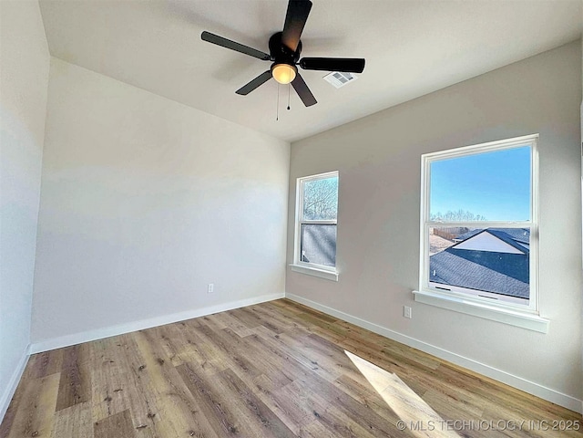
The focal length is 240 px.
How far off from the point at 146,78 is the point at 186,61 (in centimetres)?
65

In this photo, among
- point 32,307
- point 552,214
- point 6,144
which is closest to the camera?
point 6,144

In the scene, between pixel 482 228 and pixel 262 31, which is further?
pixel 482 228

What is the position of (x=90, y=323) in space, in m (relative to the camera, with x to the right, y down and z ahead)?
(-2.09, 1.09, 2.51)

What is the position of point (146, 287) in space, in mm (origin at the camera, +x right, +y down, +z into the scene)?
(-1718, 813, 2852)

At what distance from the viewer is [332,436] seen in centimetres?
147

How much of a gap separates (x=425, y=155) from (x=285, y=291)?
9.85ft

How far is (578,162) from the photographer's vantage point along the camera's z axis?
5.84 feet

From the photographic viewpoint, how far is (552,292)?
186cm

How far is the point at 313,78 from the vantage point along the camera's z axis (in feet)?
7.86

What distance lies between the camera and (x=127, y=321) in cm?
273

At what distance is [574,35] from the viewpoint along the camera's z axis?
179cm

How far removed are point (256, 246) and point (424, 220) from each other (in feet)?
7.97

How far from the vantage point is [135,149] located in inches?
109

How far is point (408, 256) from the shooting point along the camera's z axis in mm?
2680

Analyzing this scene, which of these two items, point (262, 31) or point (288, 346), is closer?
point (262, 31)

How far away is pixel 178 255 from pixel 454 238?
320cm

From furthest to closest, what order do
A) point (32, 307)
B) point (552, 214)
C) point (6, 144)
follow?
point (32, 307) > point (552, 214) > point (6, 144)

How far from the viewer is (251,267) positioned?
12.6 feet

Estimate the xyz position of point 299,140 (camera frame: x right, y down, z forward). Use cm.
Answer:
(14, -136, 421)

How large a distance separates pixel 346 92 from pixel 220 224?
235 cm

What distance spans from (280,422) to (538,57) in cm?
340

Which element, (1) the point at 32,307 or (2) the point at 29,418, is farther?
(1) the point at 32,307
